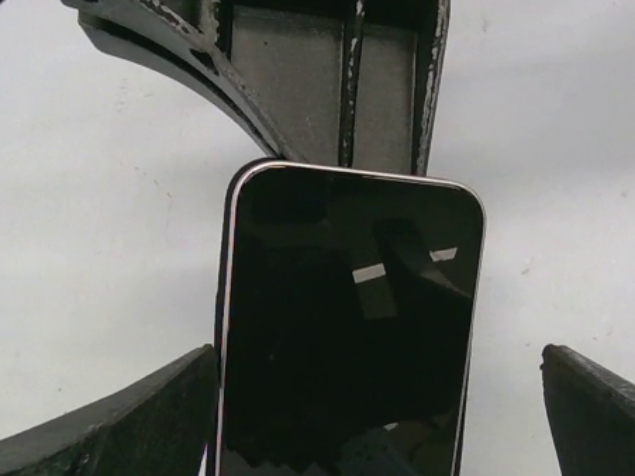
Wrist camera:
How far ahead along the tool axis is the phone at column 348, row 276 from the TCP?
1.8 cm.
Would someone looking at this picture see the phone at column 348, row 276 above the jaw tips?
Yes.
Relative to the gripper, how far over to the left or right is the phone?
Left 0.9 cm.
